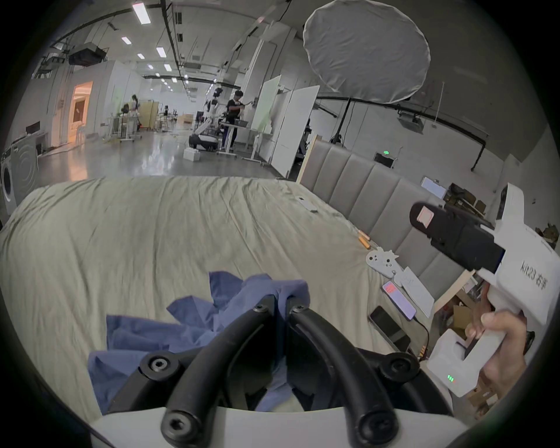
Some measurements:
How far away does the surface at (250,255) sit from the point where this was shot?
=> 420mm
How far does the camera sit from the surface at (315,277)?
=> 419mm
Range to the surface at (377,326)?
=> 317mm
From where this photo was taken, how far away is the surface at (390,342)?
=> 279mm
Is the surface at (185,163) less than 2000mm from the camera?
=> no
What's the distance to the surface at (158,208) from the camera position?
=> 449mm
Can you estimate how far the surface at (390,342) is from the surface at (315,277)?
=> 270mm
